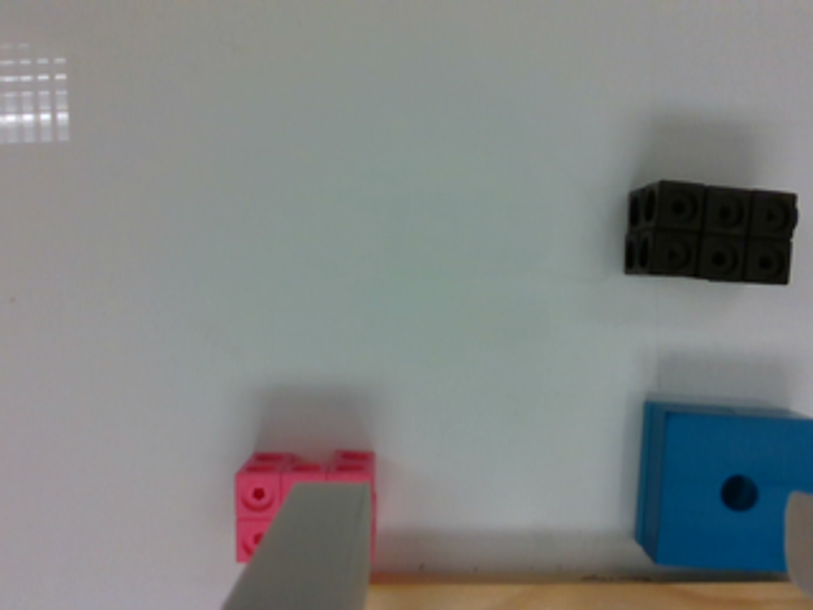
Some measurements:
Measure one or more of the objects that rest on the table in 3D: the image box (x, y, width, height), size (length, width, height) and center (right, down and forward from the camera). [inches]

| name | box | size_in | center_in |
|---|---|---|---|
| black cube block | [630, 180, 74, 51] | [0.8, 0.8, 1.5] | [4.5, -1.7, 13.7] |
| black cube block | [628, 231, 71, 46] | [0.9, 0.7, 1.5] | [4.4, -0.9, 13.8] |
| pink cube block | [236, 452, 59, 66] | [0.8, 0.8, 1.5] | [-2.5, 3.1, 13.9] |
| black cube block | [625, 234, 15, 40] | [0.6, 0.2, 0.6] | [4.1, -0.9, 14.2] |

